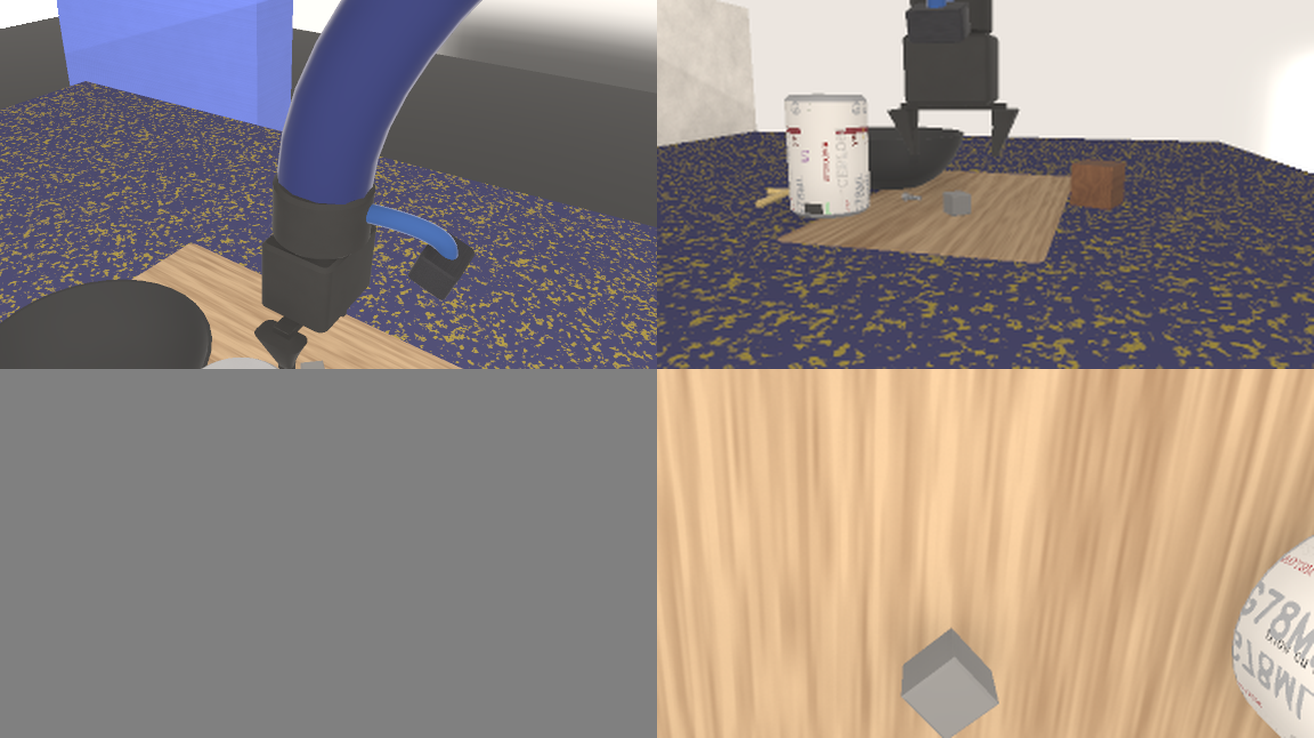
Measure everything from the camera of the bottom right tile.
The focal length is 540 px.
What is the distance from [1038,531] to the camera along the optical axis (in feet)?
0.527

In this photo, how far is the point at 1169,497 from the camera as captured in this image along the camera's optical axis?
0.162 metres

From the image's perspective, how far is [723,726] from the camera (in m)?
0.170

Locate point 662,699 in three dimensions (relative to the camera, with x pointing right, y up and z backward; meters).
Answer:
(-0.105, -0.048, -0.164)

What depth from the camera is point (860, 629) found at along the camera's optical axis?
6.47 inches

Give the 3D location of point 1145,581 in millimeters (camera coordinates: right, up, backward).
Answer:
(47, -8, -169)

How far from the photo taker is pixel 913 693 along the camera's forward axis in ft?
0.495

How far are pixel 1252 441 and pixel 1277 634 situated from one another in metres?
0.052

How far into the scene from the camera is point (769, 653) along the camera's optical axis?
0.163 meters

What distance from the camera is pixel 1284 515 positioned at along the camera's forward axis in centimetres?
16.8

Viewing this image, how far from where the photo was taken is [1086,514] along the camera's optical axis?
0.161 meters

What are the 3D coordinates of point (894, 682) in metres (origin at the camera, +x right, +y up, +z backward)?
(-0.030, -0.041, -0.171)

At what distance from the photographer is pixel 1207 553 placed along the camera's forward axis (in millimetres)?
169
